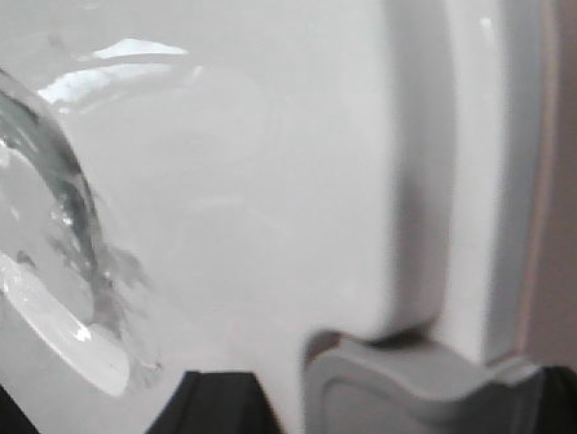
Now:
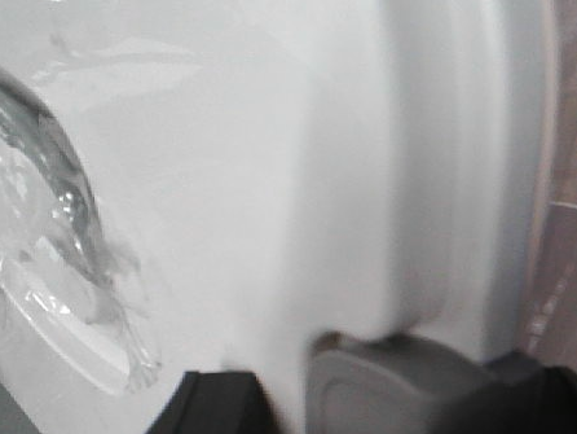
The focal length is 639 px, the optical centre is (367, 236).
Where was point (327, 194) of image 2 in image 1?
[324, 188]
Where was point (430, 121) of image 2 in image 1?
[426, 111]
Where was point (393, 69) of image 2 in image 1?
[389, 58]
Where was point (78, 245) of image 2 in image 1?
[76, 246]
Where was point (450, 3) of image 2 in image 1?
out of view
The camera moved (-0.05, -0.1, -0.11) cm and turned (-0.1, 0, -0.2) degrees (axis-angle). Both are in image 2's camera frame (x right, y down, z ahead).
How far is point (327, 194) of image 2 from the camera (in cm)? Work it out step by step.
Match in image 1: (324, 188)
Lens distortion: small
With the camera's turn undone = (324, 188) rotated by (0.1, 0, 0.2) degrees = (324, 187)
Disparity in y = 187 - 194 = -7 px, too small to triangulate
Depth: about 8.6 cm
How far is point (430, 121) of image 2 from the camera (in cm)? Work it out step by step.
Match in image 1: (426, 111)
Lens distortion: small
With the camera's turn undone = (426, 111) rotated by (0.1, 0, 0.2) degrees = (426, 110)
Disparity in y = 110 - 121 = -11 px
Pixels from centre = 110 - 236 = -126 px
Depth = (focal length * move down - pixels from centre * move ahead) / disparity = (639 * (-0.1) - (-126) * (-0.11)) / (-11) = (-63.9 - 13.86) / (-11) = -77.76 / (-11) = 7.1 cm
